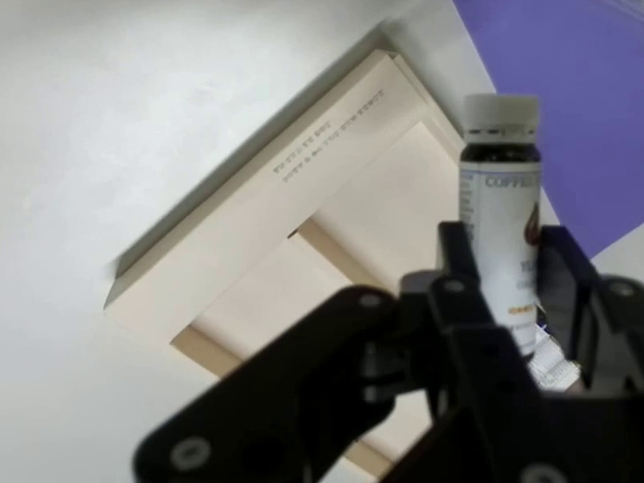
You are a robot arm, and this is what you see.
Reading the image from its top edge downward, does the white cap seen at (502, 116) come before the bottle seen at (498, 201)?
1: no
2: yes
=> 2
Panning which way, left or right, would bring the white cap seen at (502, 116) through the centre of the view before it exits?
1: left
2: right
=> 2
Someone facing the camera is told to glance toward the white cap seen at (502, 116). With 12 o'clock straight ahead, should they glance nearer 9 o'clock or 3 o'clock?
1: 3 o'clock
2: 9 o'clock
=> 2
